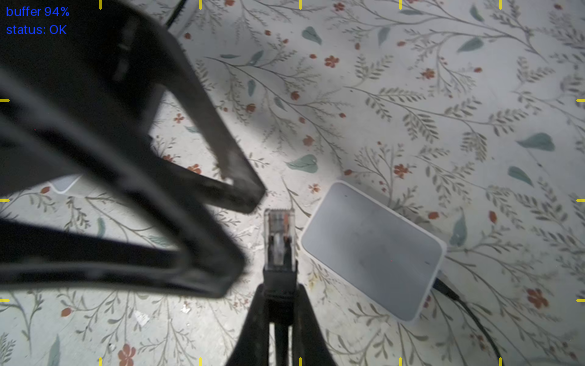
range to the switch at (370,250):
16.8 centimetres
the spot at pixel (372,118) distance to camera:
22.2 centimetres
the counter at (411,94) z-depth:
22.4 centimetres
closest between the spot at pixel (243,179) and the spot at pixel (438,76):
the spot at pixel (243,179)
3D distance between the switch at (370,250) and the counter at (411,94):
16.7 centimetres
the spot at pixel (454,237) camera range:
18.4 centimetres
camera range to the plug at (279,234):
7.8 centimetres
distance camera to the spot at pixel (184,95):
8.4 centimetres
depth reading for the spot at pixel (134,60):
8.1 centimetres
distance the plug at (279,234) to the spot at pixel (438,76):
26.1 centimetres
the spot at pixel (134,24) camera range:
7.8 centimetres
